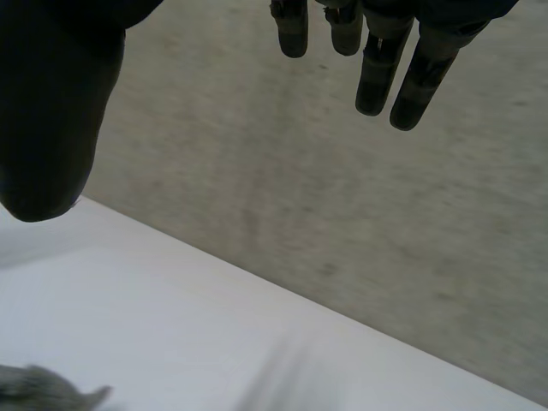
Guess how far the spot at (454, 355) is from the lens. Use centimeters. 58.6
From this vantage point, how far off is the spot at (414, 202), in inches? 23.1
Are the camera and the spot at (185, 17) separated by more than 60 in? nope
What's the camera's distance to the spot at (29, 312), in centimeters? 38.4
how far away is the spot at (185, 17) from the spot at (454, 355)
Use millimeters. 830
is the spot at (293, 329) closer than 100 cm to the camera yep
